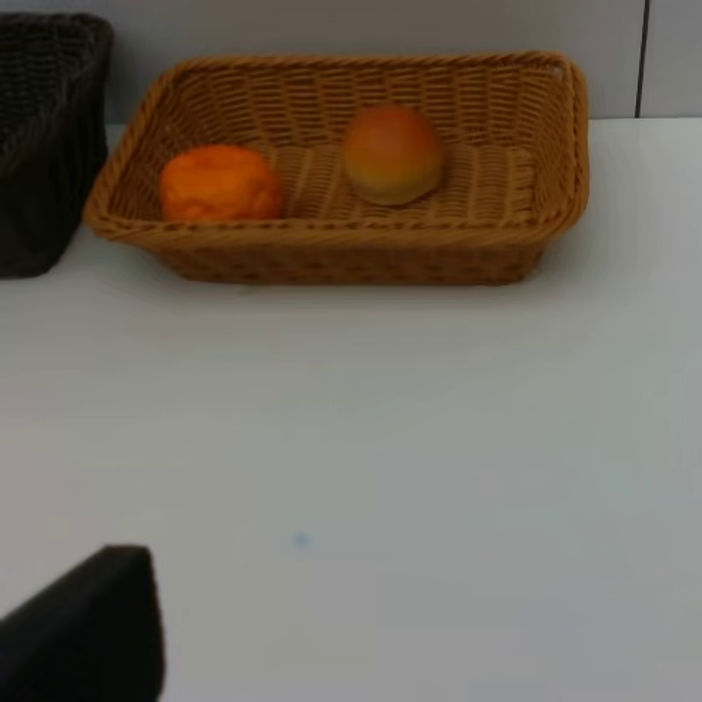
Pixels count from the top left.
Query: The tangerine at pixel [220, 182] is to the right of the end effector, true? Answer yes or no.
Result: no
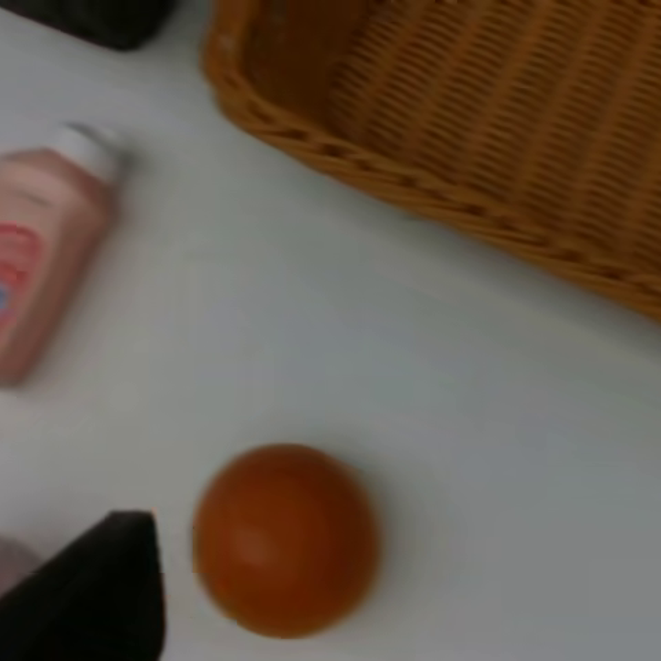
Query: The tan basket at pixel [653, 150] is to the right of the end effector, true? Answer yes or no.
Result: yes
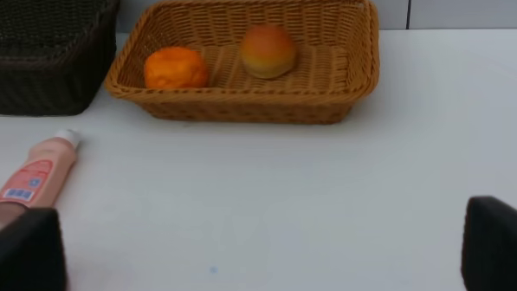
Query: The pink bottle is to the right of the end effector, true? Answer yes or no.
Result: no
